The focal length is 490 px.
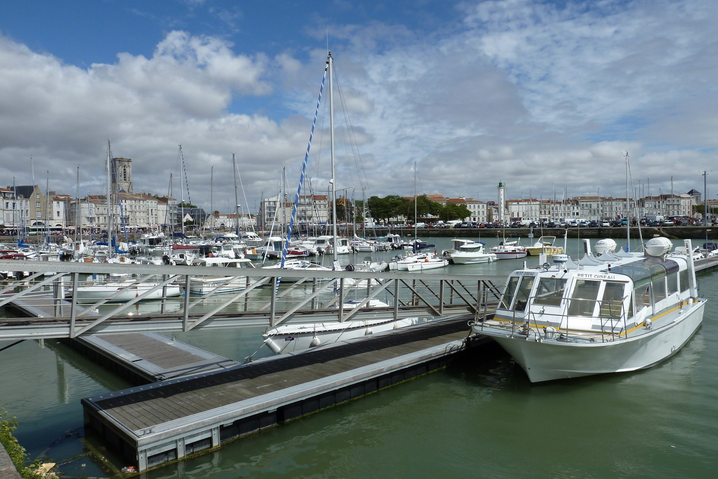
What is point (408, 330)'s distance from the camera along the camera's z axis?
1708 centimetres

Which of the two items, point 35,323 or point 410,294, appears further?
point 410,294

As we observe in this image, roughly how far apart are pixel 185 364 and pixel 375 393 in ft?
17.2

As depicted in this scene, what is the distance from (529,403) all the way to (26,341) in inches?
779

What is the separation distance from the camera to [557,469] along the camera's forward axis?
368 inches

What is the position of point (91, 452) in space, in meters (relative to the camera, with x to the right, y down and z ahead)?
(-5.30, 4.22, 9.71)

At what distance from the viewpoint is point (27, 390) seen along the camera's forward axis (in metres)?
14.3

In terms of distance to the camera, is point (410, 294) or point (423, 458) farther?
point (410, 294)

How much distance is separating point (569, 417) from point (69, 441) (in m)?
11.1

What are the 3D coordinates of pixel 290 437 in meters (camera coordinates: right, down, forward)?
(-1.48, 4.28, 10.60)

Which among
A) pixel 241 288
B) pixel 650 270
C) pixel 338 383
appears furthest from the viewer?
pixel 241 288

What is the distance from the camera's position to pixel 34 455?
32.4 ft

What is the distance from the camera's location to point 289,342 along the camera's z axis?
53.1ft

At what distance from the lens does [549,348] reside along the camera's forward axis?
12.3 m

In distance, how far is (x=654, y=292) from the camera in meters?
15.2

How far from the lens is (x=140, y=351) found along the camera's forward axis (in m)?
15.2

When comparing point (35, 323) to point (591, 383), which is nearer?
point (35, 323)

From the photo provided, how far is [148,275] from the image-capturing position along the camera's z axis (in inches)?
420

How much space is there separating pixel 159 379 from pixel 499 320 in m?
9.35

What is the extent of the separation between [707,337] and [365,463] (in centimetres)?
1581

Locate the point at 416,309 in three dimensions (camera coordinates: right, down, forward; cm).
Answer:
(197, 238, 1670)

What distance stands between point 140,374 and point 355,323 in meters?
7.16

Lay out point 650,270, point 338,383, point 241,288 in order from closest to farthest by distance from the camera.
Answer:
point 338,383 → point 650,270 → point 241,288
